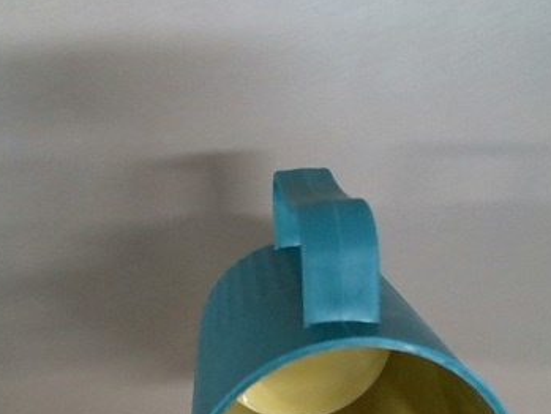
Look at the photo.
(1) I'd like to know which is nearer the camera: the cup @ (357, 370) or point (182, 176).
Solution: The cup @ (357, 370).
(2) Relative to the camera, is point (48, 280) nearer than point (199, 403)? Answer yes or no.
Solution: No.
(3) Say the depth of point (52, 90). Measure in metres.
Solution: ~0.262 metres.
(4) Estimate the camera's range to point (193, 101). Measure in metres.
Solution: ~0.266 metres.
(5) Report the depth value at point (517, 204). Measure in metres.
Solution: ~0.286 metres.
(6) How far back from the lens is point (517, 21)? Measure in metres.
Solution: ~0.264 metres.
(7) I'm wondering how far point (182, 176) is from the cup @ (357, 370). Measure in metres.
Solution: ~0.116 metres.
